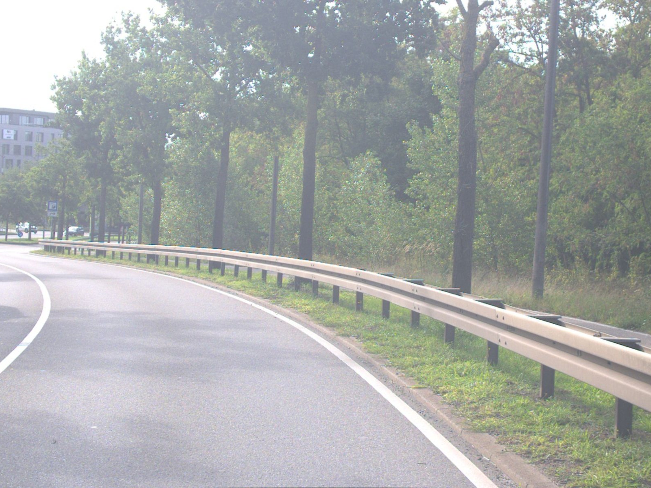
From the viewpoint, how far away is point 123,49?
173 ft

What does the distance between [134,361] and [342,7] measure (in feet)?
57.8

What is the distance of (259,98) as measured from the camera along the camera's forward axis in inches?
1615

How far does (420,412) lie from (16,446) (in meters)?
3.24

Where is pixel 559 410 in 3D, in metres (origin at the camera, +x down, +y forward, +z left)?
(1.23, 10.39, -1.74)

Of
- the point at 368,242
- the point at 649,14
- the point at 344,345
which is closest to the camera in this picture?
the point at 344,345

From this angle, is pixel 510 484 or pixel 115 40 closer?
pixel 510 484

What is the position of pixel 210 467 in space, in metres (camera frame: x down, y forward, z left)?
(1.37, 8.58, 0.71)

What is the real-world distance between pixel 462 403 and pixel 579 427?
56.9 inches

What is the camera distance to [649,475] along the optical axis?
7.80 meters

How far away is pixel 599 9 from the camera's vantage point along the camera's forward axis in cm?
4724

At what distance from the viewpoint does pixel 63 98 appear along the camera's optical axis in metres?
63.7

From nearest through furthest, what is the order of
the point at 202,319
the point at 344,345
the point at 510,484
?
1. the point at 510,484
2. the point at 344,345
3. the point at 202,319

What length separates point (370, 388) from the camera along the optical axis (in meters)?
12.5

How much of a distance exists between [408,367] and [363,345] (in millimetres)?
2630

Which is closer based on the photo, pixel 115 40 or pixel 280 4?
pixel 280 4

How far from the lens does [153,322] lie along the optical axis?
66.0ft

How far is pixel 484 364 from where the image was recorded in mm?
13257

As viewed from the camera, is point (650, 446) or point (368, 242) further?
point (368, 242)

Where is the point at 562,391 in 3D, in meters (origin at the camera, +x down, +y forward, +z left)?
(1.16, 11.05, -1.88)

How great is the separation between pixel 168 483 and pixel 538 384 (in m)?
4.60

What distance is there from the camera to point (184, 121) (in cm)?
5023

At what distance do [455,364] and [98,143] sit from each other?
52.0m
